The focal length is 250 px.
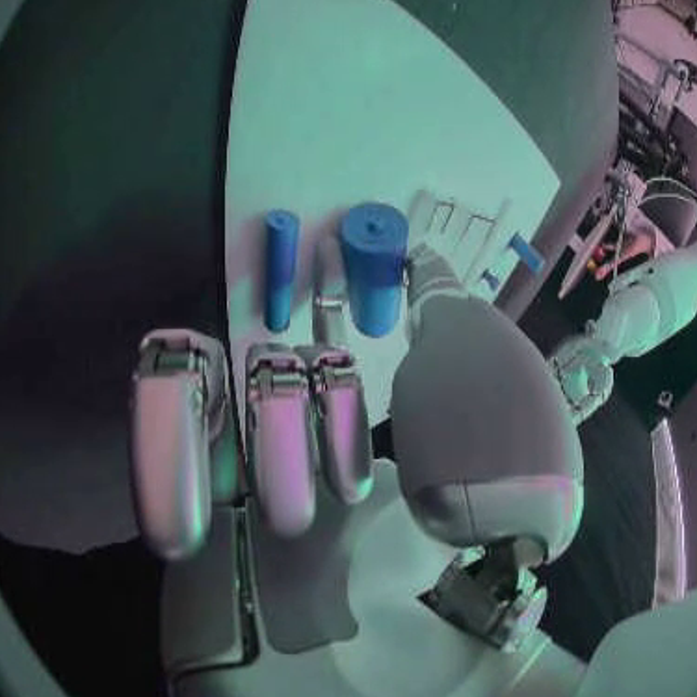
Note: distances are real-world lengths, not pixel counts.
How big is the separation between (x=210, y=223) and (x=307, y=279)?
0.190 ft

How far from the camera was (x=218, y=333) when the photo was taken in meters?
0.127

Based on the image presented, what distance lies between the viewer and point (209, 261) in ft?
0.330

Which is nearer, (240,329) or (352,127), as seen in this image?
(352,127)

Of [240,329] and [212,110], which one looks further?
[240,329]

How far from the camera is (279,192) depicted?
9.6 centimetres

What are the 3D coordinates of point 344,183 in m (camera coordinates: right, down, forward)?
(-0.003, -0.063, 0.109)

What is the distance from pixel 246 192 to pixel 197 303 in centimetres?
5.0

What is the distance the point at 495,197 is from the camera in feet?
0.582

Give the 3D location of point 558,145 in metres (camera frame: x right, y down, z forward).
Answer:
(0.234, -0.180, 0.179)

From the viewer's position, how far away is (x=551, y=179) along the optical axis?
215 millimetres

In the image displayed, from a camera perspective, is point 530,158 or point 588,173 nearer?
point 530,158

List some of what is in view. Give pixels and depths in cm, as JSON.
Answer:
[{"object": "thinner blue peg", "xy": [283, 268], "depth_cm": 10.3}, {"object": "thick blue cylinder", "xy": [378, 264], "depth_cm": 11.5}]

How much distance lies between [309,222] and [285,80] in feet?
0.175

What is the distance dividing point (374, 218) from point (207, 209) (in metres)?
0.077

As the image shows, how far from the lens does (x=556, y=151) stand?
0.185m

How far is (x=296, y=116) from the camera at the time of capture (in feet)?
0.258

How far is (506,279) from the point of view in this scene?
0.335 metres
